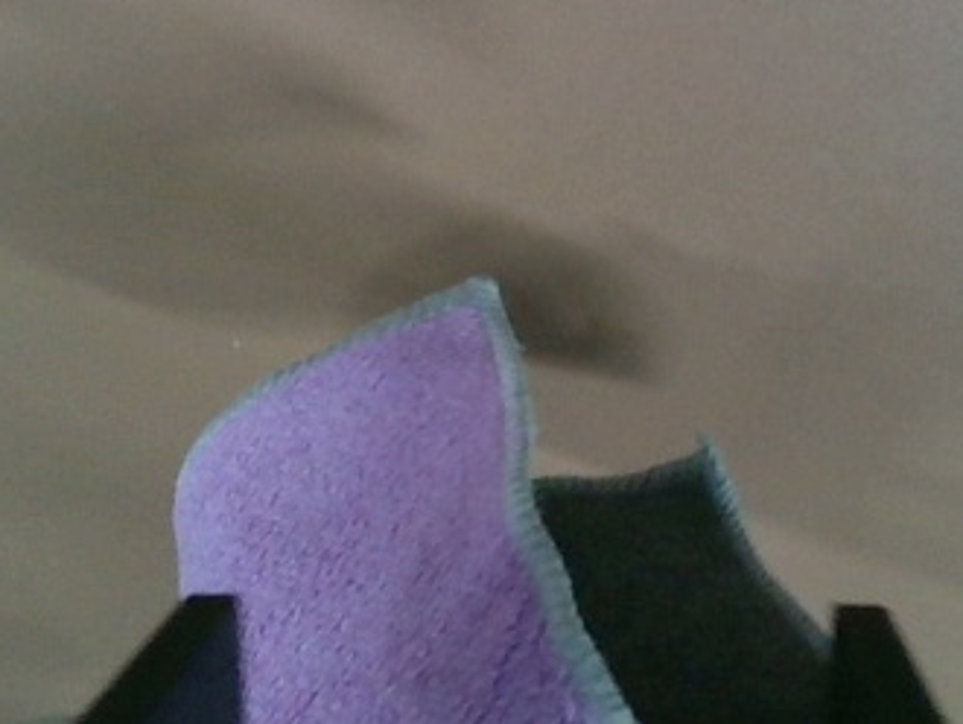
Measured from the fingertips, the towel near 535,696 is 0.6cm away.
